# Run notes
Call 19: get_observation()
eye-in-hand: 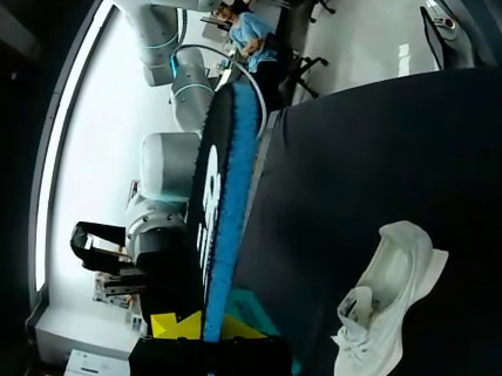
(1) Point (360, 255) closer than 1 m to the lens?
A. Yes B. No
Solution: A.
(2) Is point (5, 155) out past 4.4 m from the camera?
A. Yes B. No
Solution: B.
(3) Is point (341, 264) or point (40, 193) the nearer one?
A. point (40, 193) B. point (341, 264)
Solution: B.
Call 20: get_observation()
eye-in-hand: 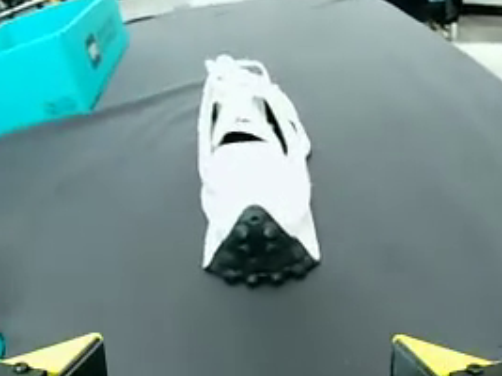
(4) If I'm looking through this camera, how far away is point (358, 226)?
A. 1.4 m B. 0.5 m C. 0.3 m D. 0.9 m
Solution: C.
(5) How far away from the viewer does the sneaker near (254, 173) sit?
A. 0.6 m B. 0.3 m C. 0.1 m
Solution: B.
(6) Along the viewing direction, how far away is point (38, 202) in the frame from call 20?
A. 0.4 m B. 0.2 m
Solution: A.
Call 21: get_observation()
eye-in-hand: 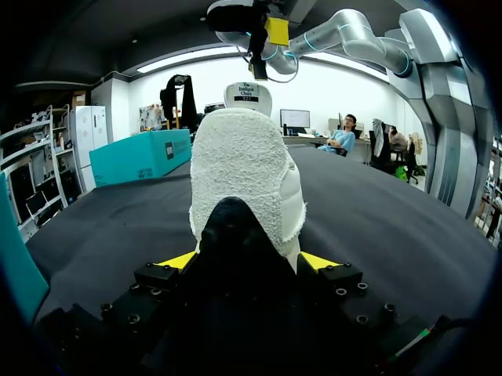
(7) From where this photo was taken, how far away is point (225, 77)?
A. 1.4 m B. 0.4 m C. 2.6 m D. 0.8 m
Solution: C.
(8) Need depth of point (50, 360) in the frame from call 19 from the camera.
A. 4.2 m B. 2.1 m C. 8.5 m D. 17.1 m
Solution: B.
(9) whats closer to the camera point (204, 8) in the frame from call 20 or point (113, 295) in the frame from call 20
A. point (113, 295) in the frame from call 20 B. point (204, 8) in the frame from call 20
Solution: A.
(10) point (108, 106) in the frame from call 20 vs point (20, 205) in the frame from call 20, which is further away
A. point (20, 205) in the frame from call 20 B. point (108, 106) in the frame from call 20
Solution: B.
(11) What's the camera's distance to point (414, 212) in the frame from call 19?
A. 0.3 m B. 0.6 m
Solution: A.
